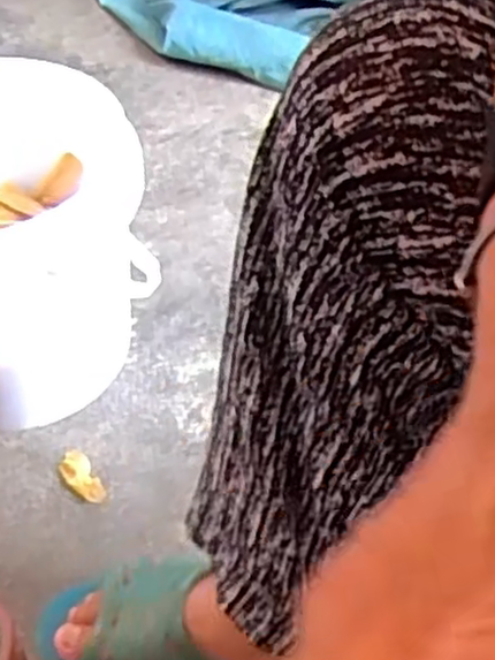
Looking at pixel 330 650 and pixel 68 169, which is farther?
pixel 68 169

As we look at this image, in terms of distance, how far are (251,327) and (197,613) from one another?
236 mm

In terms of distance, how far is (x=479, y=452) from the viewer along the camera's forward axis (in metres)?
0.147

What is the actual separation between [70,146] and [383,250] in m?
0.483

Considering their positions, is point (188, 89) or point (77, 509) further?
point (188, 89)

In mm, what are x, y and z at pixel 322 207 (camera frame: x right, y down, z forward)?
(30, -49, 339)

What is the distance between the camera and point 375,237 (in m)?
0.332

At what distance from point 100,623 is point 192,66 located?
776 millimetres

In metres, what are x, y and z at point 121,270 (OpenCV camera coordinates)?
(-0.115, -0.055, 0.768)

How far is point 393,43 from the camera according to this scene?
30.1 cm

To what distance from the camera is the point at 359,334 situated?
1.197 ft

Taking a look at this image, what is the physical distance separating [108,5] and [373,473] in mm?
1002

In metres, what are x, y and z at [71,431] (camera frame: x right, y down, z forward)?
(-0.149, 0.085, 0.723)

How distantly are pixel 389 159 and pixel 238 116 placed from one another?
77.8 cm

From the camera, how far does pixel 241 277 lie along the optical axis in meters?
0.398

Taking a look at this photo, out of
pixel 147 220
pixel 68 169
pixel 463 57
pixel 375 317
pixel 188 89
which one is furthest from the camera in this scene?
pixel 188 89

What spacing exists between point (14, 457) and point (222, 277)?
276 millimetres

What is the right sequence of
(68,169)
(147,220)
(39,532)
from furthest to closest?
(147,220)
(68,169)
(39,532)

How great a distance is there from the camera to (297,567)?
1.578 ft

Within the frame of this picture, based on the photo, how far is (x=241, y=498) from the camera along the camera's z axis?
48.5 centimetres

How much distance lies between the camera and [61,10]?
119.9 centimetres

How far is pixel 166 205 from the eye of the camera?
3.062ft

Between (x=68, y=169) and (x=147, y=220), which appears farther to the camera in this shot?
(x=147, y=220)
